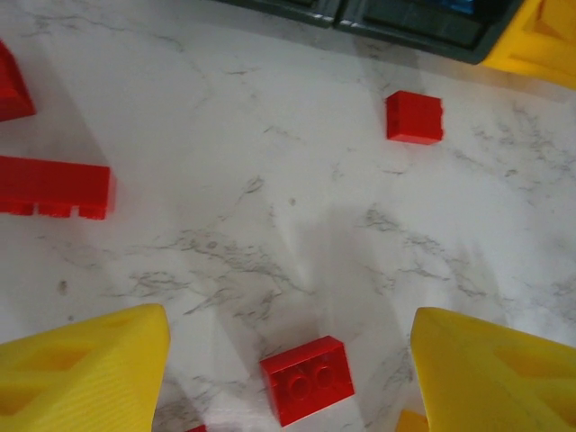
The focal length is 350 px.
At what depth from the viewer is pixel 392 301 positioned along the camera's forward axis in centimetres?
24.7

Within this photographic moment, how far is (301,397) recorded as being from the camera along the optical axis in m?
0.196

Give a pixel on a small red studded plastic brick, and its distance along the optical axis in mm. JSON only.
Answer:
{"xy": [306, 381], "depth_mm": 198}

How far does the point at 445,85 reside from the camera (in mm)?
278

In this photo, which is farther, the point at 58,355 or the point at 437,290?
the point at 437,290

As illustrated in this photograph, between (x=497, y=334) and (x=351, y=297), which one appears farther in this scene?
(x=351, y=297)

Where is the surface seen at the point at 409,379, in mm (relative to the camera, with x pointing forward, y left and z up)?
(247, -87, -117)

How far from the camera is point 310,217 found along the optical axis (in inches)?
9.04

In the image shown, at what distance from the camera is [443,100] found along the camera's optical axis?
0.905 ft

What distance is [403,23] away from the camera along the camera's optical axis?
223mm

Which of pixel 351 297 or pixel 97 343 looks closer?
pixel 97 343

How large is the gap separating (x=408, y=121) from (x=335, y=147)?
2.15 inches

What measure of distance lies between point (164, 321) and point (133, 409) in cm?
2.3

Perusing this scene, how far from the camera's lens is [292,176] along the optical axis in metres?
0.227

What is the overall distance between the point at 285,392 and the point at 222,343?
4.5cm

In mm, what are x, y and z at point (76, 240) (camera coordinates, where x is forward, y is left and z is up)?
(182, 110, -14)

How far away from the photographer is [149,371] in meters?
0.084

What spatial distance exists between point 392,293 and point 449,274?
0.053 metres
